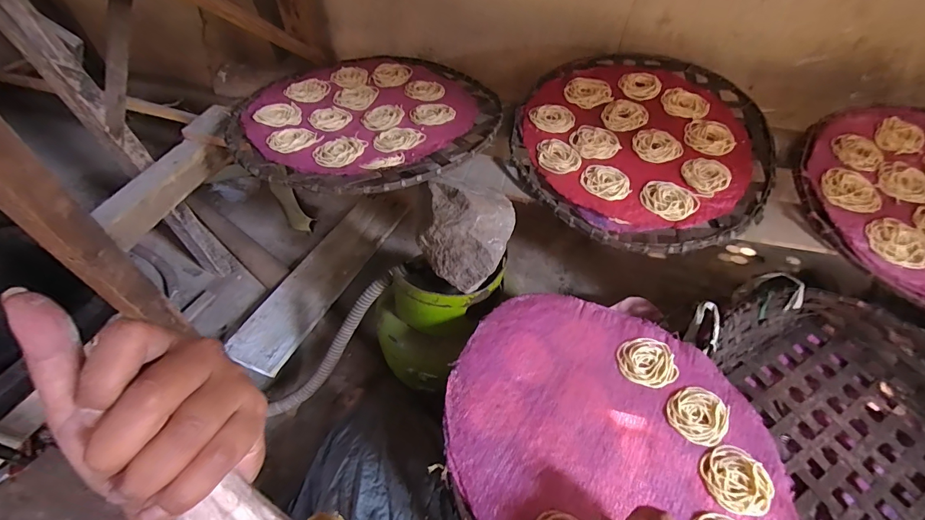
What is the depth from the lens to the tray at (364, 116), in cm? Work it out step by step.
Edge pixels: (229, 123), (501, 123)
Real size across the line of sight ≈ 43.8 cm
Apparent size = 501 - 229 = 272 px
Focal length ≈ 400 px
Distance = focal length × real size / apparent size = 400 × 43.8 / 272 = 64.4 cm
